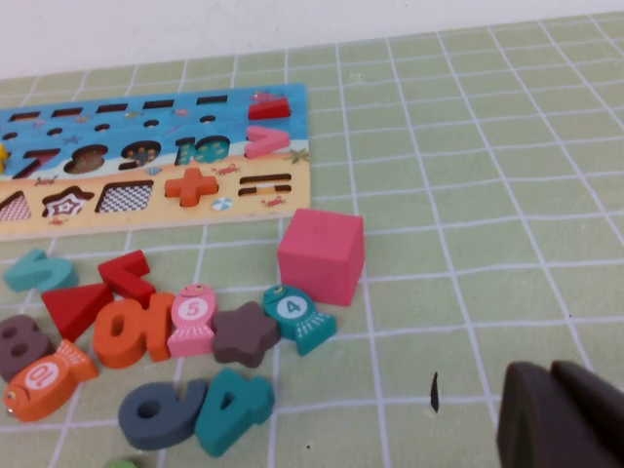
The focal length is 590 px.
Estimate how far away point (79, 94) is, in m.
0.56
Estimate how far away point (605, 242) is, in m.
0.35
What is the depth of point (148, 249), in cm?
37.5
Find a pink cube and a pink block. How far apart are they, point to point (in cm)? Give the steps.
Pink cube: pixel (322, 248), depth: about 30.8 cm
Pink block: pixel (193, 309), depth: about 31.4 cm
Gap in the image plane: about 7.6 cm
Depth gap = 31.4 - 30.8 = 0.6 cm
Total distance = sqrt(gap in the image plane^2 + depth gap^2) = sqrt(7.6^2 + 0.6^2) = 7.6 cm
